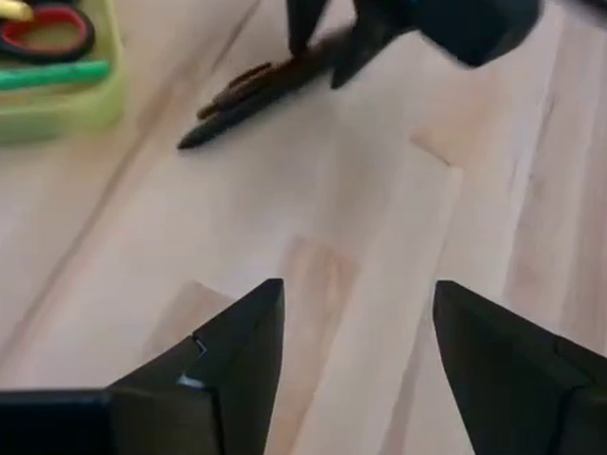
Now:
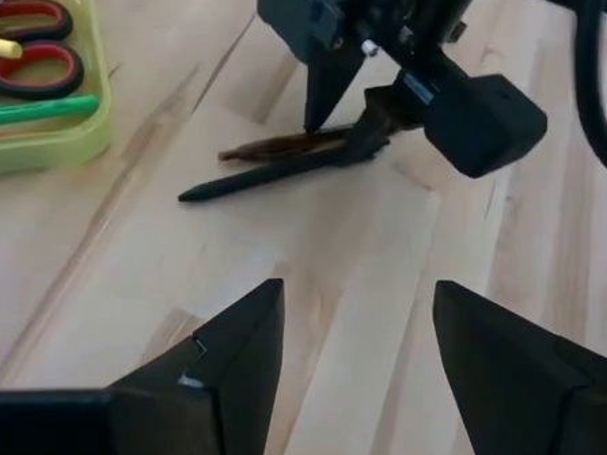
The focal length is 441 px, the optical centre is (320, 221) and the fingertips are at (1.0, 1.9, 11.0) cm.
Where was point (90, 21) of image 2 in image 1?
out of view
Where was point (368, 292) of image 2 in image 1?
[387, 268]
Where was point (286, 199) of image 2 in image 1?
[297, 159]
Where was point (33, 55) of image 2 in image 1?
[43, 17]
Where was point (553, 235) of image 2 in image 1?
[576, 215]
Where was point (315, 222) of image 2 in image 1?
[333, 193]
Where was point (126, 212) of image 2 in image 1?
[138, 183]
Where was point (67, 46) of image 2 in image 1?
[77, 9]
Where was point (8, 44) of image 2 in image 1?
[18, 5]
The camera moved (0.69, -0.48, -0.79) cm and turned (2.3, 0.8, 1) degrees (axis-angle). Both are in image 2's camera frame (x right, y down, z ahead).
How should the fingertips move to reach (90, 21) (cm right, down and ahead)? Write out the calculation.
In image 1: out of view, so can't triangulate
Estimated depth ~ 26.0 cm
Right of the camera ~ -13.7 cm
Down from the camera ~ -12.0 cm
From the fingertips = (right, down, depth) - fingertips = (-13.7, -12.0, 26.0) - (1.0, 1.9, 11.0) = (-14.7, -13.9, 15.0) cm
Would closing now pinch that exact spot? no
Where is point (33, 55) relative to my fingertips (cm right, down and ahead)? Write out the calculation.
In image 1: (43, 17)
Lens distortion: small
Without the rotation = (43, 17) rotated by (-2.3, -0.8, -1) degrees = (36, 41)
Disparity in y = 41 - 55 = -14 px
Pixels from centre = 41 - 221 = -180 px
Depth = (focal length * move down - pixels from centre * move ahead) / disparity = (441 * (-0.48) - (-180) * (-0.79)) / (-14) = (-211.68 - 142.2) / (-14) = -353.88 / (-14) = 25.3 cm
Right of the camera ~ -16.7 cm
Down from the camera ~ -9.7 cm
From the fingertips = (right, down, depth) - fingertips = (-16.7, -9.7, 25.3) - (1.0, 1.9, 11.0) = (-17.7, -11.6, 14.3) cm
Would closing now pinch that exact spot? no
